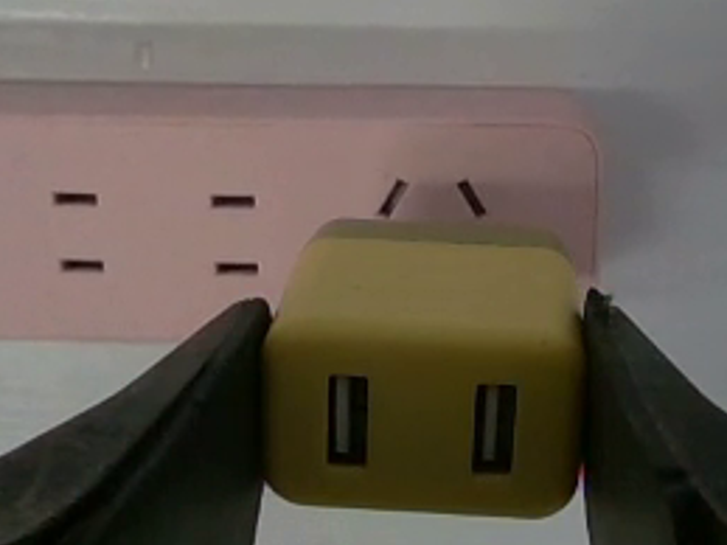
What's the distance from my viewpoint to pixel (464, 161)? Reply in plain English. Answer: About 18.9 centimetres from the camera.
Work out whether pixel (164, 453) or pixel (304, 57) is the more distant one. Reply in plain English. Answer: Pixel (304, 57) is more distant.
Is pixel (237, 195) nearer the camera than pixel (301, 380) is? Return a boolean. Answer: false
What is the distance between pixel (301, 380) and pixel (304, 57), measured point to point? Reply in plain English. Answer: About 9.7 centimetres, straight-line.
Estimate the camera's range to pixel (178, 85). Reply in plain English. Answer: Its depth is about 21.6 centimetres.
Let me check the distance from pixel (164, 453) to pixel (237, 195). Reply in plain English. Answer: Just about 10.2 centimetres.
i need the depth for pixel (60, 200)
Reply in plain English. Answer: 20.0 centimetres, roughly.
